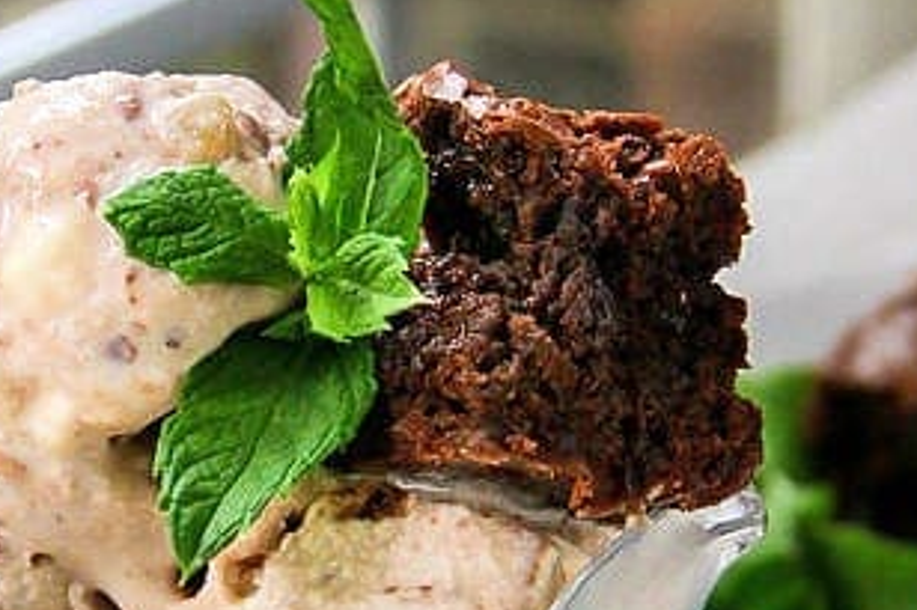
depth of the chocolate brownie at pixel 570,305
Measure in centimeters. Digits only.
50.7
What's the camera depth reading for the surface at 528,373? Measure in centimeters. Digits only.
50.5
Depth to the surface at 483,188, please. Measure in centimeters. Digits only.
51.8
depth from camera for the surface at 561,174
Measure in centimeters. Digits only.
51.4
the depth at the surface at 317,605? Measure in centimeters. Digits only.
50.9
Give me the direct distance from the surface at 317,605 to the surface at 561,174. Measure in centimeters. Digits only.
4.9
In the actual world, the chocolate brownie at pixel 570,305 is how far from the surface at 528,373? Measure in centimeters. Digits only.
0.8
